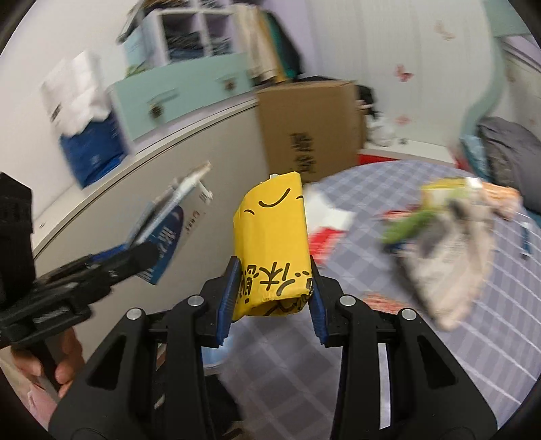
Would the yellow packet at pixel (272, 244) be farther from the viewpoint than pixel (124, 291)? no
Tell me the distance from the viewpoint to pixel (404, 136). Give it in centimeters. 123.2 cm
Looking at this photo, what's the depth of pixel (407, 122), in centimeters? 115.0 cm
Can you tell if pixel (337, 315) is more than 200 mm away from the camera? no
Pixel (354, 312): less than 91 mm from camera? yes
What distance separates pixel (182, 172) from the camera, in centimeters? 72.4 cm
